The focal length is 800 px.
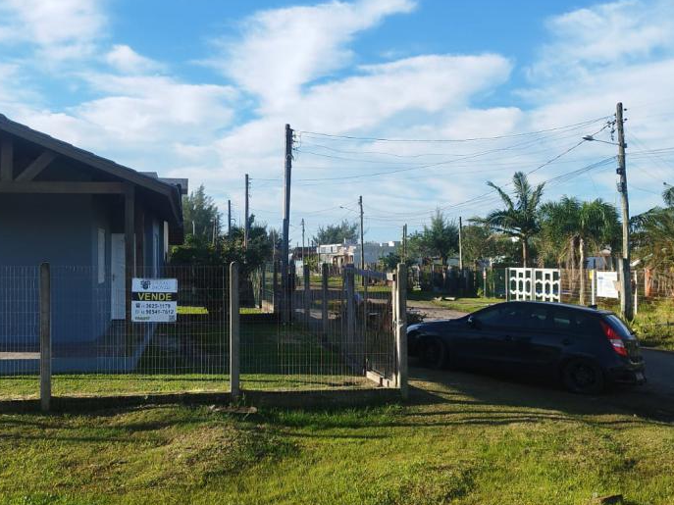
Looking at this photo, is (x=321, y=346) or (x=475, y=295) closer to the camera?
(x=321, y=346)

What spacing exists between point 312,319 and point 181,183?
10.5m

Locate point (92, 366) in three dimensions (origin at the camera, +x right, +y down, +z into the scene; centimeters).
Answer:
(-328, 153, 1061)

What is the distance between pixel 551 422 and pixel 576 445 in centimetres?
90

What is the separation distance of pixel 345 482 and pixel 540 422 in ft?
9.66

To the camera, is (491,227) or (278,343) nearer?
(278,343)

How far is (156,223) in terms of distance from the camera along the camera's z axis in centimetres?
2128

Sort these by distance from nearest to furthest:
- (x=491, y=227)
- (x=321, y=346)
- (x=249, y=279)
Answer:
(x=321, y=346)
(x=249, y=279)
(x=491, y=227)

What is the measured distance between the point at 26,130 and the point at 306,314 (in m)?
5.78

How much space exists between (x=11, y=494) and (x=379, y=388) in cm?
434

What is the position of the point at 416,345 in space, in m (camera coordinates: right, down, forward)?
(1.31, 1.55, 13.24)

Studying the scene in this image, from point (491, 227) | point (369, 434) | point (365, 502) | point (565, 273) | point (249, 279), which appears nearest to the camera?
point (365, 502)

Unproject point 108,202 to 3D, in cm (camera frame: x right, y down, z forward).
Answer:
(-440, -96, 1524)

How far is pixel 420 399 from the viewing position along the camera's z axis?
9358 mm

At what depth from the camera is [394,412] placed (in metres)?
8.75

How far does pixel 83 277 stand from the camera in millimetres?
13310

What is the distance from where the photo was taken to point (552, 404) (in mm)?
10049

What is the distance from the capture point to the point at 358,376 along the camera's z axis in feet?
35.0

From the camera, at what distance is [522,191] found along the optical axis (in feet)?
135

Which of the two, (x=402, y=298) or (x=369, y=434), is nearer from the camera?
(x=369, y=434)

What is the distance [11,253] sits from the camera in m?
13.5

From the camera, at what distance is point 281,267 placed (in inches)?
1042

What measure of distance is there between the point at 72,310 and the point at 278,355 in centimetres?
366
